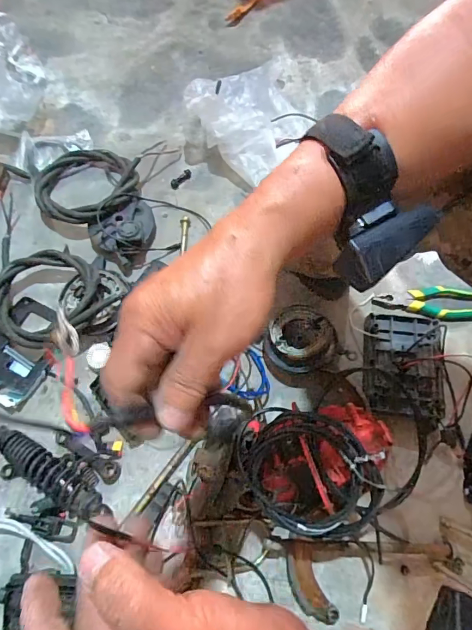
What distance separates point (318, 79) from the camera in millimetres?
924

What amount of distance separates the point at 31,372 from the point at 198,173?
49.3 centimetres

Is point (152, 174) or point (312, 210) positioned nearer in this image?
point (312, 210)

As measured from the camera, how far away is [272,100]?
0.864 m

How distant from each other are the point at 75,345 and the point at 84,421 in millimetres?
129

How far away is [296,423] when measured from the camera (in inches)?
21.00

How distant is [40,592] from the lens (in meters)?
0.205

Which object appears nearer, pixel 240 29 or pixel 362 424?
pixel 362 424

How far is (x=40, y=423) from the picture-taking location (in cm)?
67.4

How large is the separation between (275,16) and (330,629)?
48.23 inches

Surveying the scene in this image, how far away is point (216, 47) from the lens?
0.943m

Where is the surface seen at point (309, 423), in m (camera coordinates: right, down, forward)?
(0.095, 0.141, 0.532)

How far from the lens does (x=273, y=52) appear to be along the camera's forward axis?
922 millimetres

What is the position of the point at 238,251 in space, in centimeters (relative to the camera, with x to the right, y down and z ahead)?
(0.1, -3.5, 22.6)

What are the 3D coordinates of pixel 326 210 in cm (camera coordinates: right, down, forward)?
(5.2, -6.0, 23.6)

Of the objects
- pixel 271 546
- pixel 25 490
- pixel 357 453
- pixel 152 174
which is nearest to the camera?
pixel 357 453

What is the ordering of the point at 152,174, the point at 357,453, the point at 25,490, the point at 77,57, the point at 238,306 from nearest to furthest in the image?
the point at 238,306, the point at 357,453, the point at 25,490, the point at 152,174, the point at 77,57

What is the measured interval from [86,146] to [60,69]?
23.1 cm

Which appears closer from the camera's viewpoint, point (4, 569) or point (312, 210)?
point (312, 210)

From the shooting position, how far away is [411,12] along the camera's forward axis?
984 mm

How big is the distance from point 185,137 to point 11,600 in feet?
2.695

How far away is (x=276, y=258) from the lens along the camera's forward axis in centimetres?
23.1

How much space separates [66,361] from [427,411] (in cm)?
61.0
